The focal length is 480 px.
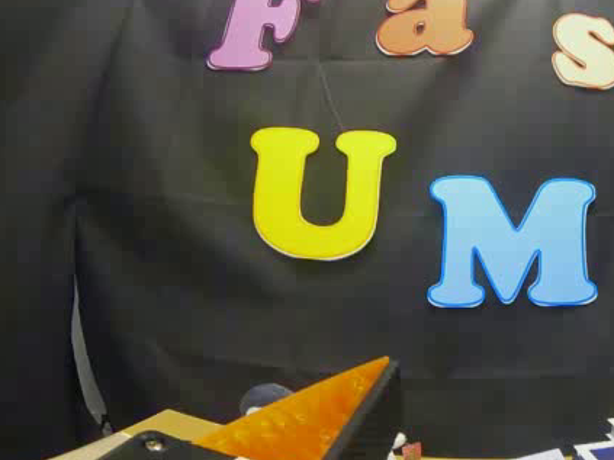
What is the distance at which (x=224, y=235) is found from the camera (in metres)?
1.086

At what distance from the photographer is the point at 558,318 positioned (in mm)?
853

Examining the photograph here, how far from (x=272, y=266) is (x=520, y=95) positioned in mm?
699

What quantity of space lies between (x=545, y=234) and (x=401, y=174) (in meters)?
0.337

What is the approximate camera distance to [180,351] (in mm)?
1090

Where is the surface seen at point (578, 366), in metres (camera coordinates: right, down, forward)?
(0.519, 0.341, 0.826)

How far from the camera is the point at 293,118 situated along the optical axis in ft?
3.558

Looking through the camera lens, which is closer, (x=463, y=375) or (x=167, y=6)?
(x=463, y=375)

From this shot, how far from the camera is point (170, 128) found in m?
1.150

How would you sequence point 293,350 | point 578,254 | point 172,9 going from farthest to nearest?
1. point 172,9
2. point 293,350
3. point 578,254

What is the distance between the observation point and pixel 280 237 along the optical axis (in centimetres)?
105.8

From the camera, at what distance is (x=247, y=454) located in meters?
0.105

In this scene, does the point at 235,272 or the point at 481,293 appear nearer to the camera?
the point at 481,293

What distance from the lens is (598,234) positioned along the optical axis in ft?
2.765

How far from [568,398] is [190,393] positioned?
0.848 meters

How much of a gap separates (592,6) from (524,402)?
1.104m

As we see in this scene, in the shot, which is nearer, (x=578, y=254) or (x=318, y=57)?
(x=578, y=254)

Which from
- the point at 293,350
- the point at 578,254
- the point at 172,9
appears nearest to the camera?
the point at 578,254

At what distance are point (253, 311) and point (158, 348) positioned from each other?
0.294 m

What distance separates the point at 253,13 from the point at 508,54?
67.7 cm

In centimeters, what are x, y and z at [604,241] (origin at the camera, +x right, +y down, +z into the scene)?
(60.0, 4.0, 83.8)

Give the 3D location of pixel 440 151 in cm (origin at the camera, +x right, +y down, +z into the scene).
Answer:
(28.0, -19.1, 97.1)

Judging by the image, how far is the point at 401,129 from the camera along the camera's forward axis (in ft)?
3.301
